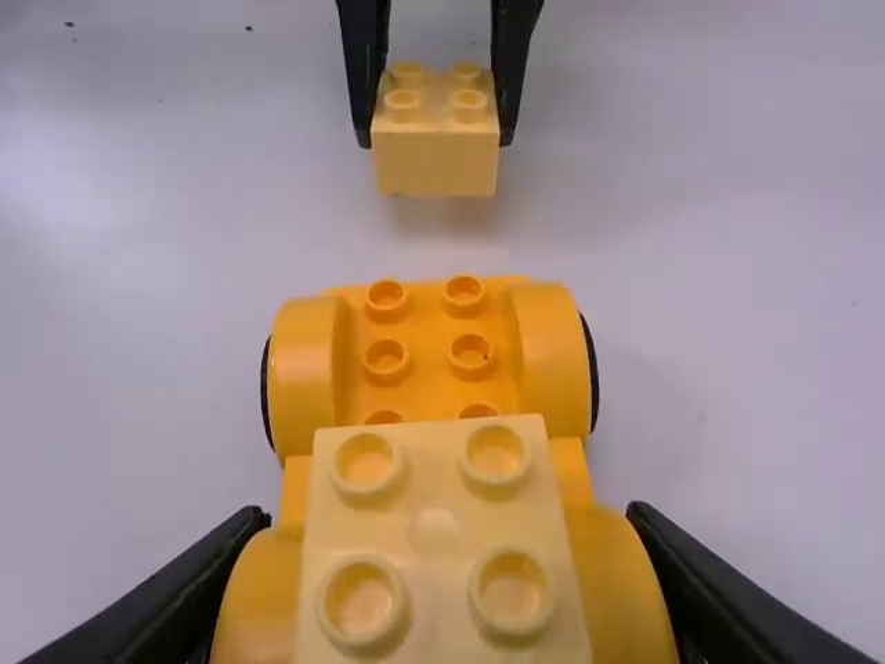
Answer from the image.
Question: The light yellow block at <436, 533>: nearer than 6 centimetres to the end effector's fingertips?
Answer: Yes

